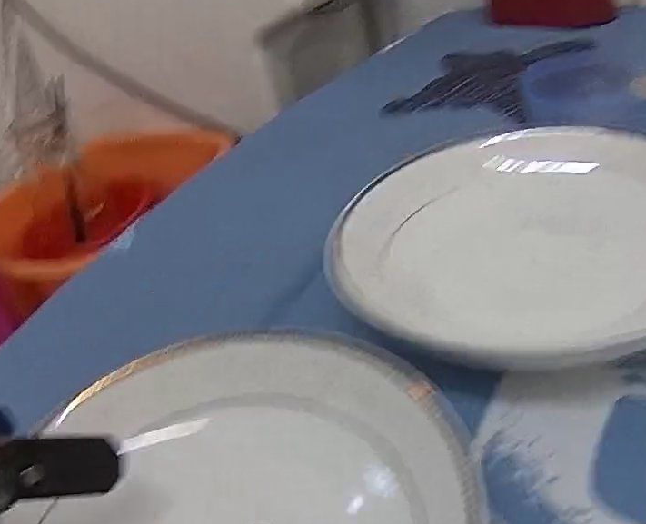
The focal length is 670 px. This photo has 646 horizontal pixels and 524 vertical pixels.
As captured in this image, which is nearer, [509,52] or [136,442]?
[136,442]

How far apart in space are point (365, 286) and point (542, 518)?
121mm

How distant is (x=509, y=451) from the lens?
0.21 metres

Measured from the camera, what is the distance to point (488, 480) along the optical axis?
0.20 m

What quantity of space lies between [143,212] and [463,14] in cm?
43.8

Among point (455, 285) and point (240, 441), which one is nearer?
point (240, 441)

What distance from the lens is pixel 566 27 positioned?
2.039ft

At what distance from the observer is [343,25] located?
0.82 metres

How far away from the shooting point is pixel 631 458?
19.3 centimetres

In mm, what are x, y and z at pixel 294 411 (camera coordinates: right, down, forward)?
(-9, 43, 195)

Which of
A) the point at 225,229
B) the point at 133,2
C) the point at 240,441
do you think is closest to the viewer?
the point at 240,441

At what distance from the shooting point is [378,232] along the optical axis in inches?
12.13

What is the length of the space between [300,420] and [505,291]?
0.397 feet

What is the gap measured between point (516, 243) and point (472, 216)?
30 mm

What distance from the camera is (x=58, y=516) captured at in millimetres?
185

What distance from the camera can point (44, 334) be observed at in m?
0.36

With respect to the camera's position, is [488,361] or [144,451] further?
[488,361]

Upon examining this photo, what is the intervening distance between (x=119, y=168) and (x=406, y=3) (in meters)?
0.42

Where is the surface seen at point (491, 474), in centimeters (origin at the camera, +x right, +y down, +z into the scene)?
(5.3, 6.7, 20.5)

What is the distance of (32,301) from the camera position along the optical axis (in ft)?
2.14

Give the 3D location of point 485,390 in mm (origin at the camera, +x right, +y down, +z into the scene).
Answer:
(59, 46, 237)

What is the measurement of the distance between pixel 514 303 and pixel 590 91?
0.662 feet

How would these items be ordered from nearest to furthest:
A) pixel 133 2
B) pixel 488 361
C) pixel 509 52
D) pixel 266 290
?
pixel 488 361
pixel 266 290
pixel 509 52
pixel 133 2
